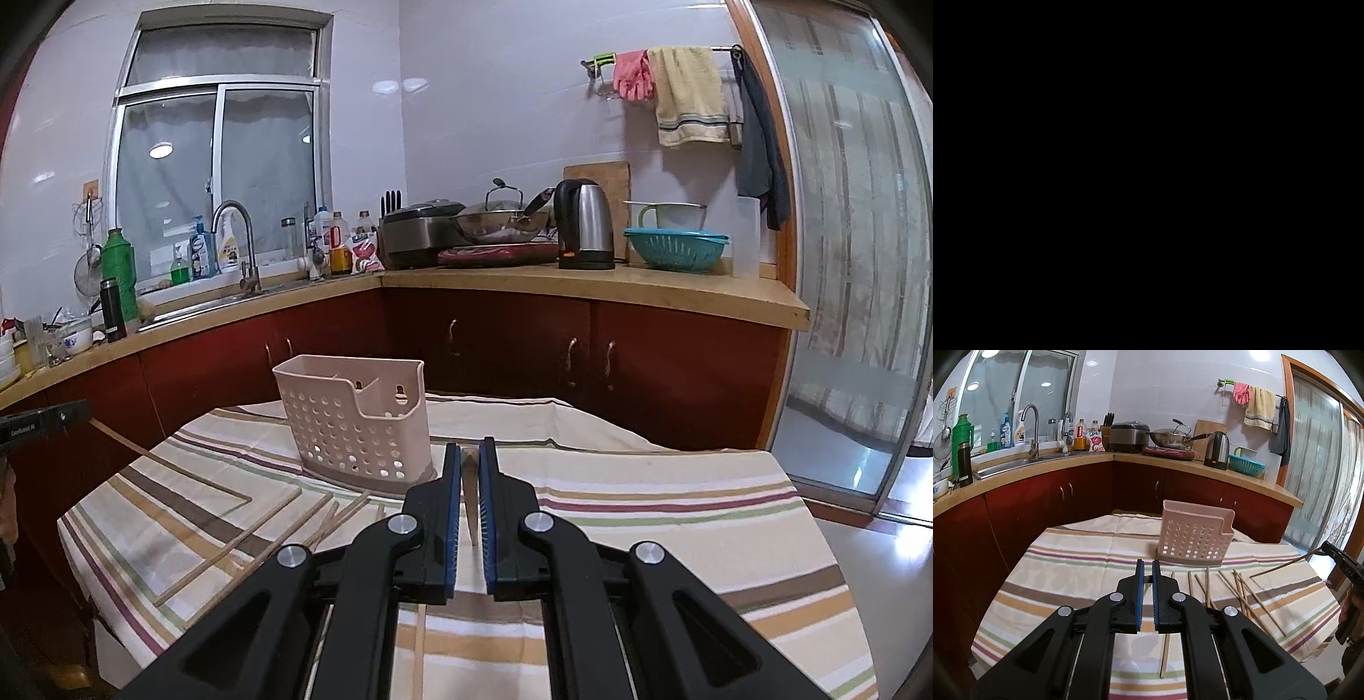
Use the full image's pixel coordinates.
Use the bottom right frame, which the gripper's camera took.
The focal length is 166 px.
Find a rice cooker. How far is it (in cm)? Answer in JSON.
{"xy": [1129, 436], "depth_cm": 102.5}
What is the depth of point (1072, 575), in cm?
33.6
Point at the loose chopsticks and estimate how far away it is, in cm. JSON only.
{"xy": [1240, 592], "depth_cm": 33.0}
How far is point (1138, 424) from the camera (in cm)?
103.5
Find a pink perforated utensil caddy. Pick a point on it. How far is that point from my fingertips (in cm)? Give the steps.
Where the fingertips would meet: pixel (1148, 567), depth ≈ 13.1 cm
Pink perforated utensil caddy: pixel (1194, 538), depth ≈ 37.0 cm
Ahead = object depth - fingertip depth = 37.0 - 13.1 = 23.9 cm
Right of the fingertips ≈ 10.6 cm
Down from the fingertips ≈ -0.1 cm
Total distance = sqrt(ahead^2 + right^2 + down^2) = sqrt(23.9^2 + 10.6^2 + (-0.1)^2) = 26.1 cm
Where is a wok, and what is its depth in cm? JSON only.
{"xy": [1170, 437], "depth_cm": 95.8}
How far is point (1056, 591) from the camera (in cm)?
28.7
